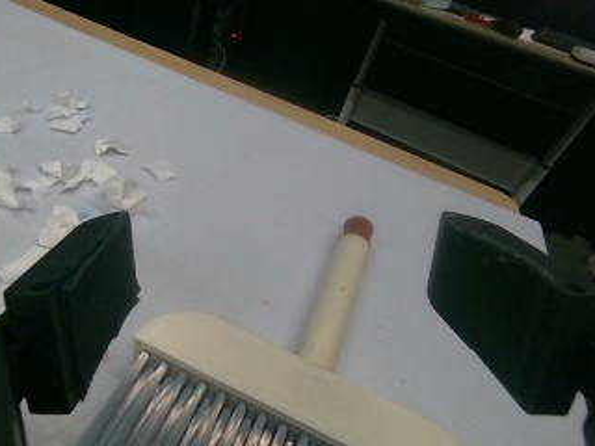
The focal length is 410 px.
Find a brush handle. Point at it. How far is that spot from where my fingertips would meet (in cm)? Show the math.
Where the fingertips would meet: at (282, 246), depth ≈ 11.2 cm
Brush handle: at (320, 342), depth ≈ 21.2 cm
Forward = object depth − fingertip depth = 21.2 − 11.2 = 10.0 cm
Right of the fingertips ≈ 2.8 cm
Down from the fingertips ≈ 5.7 cm
Straight-line distance = √(forward² + right² + down²) = √(10.0² + 2.8² + 5.7²) = 11.8 cm
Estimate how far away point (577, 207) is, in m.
1.529
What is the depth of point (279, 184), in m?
0.347
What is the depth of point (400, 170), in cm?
42.4
